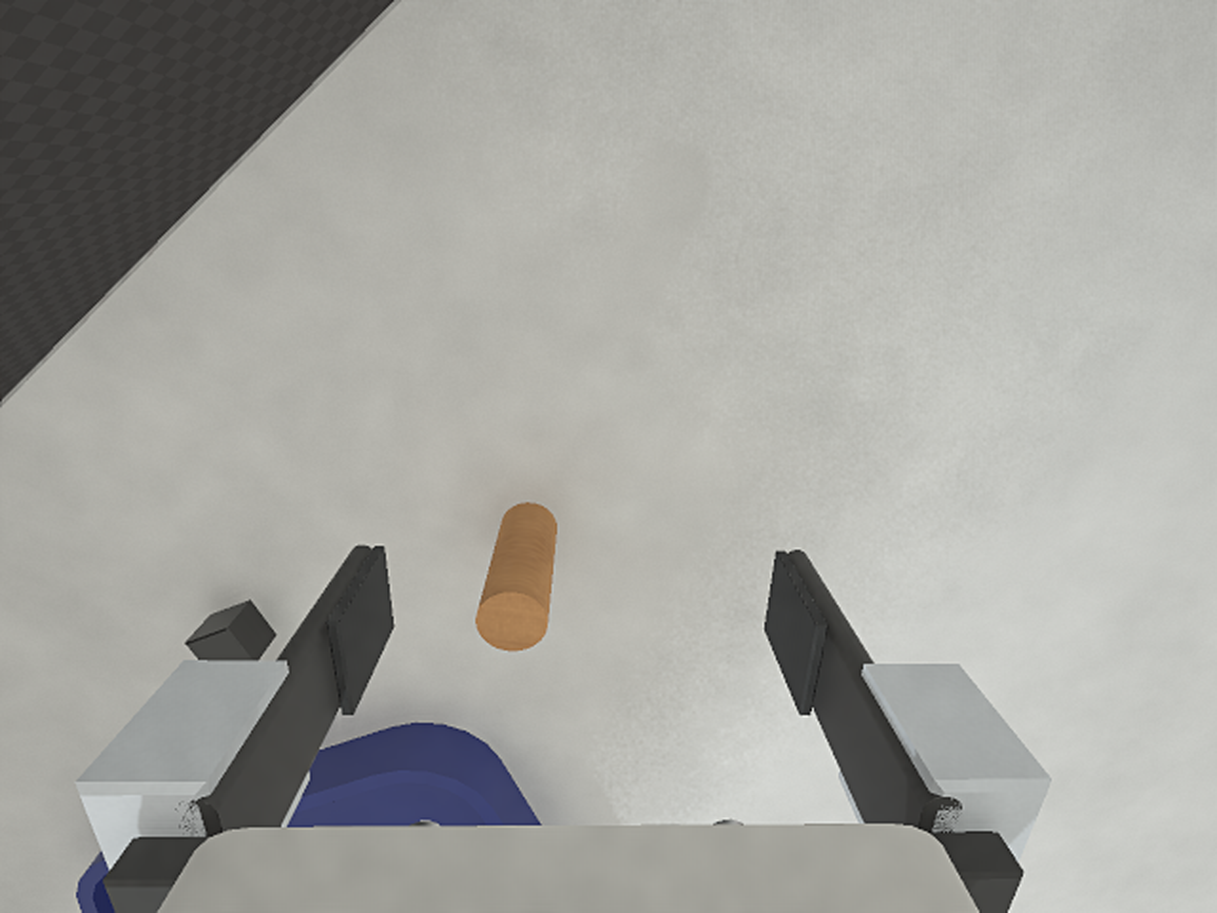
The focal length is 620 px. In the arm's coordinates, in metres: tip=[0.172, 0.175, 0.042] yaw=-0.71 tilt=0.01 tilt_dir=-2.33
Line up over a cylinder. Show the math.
Cylinder: at (520, 579)
Going straight down, the gripper lands at: (585, 418)
Offset right in the picture: about -0.020 m
Offset up in the picture: about -0.037 m
Picture right, in the arm's axes = (cos(yaw), sin(yaw)) = (cos(-0.71), sin(-0.71)) = (0.758, -0.652)
Picture up, in the arm's axes = (-sin(yaw), cos(yaw)) = (0.652, 0.758)
Move = offset right * picture right + offset up * picture up = -0.020 * (0.758, -0.652) + (-0.037) * (0.652, 0.758) = (-0.039, -0.015) m
New position = tip + move = (0.172, 0.175) + (-0.039, -0.015) = (0.133, 0.160) m
Length of the move = sqrt((-0.039)^2 + (-0.015)^2) = 0.042 m
Lined up to begin with (within 0.02 m)? 0.042 >= 0.02, so no
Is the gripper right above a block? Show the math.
Block: at (232, 634)
Going straight down, the gripper lands at: (585, 418)
Offset right in the picture: about -0.137 m
Offset up in the picture: about -0.088 m
Picture right, in the arm's axes = (cos(yaw), sin(yaw)) = (cos(-0.71), sin(-0.71)) = (0.758, -0.652)
Picture up, in the arm's axes = (-sin(yaw), cos(yaw)) = (0.652, 0.758)
Move = offset right * picture right + offset up * picture up = -0.137 * (0.758, -0.652) + (-0.088) * (0.652, 0.758) = (-0.161, 0.023) m
New position = tip + move = (0.172, 0.175) + (-0.161, 0.023) = (0.011, 0.198) m
Length of the move = sqrt((-0.161)^2 + 0.023^2) = 0.163 m
Lined up (within 0.02 m)? 0.163 >= 0.02, so no
